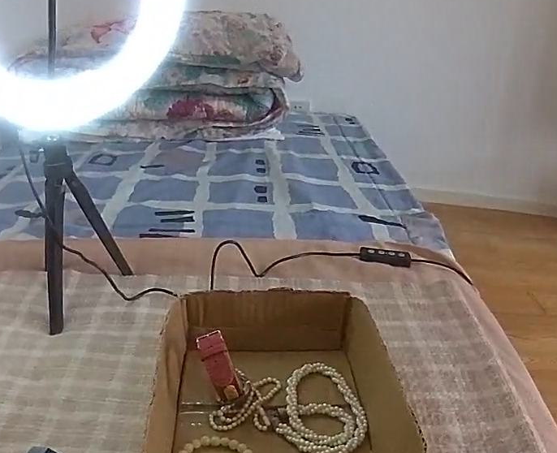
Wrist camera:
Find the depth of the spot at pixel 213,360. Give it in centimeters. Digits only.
36.6
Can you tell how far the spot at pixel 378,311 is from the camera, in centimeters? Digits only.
54.5
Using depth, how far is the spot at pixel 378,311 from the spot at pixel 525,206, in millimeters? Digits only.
1593
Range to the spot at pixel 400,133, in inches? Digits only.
68.9
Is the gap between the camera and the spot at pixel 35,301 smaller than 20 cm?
no
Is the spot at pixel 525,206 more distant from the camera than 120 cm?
yes
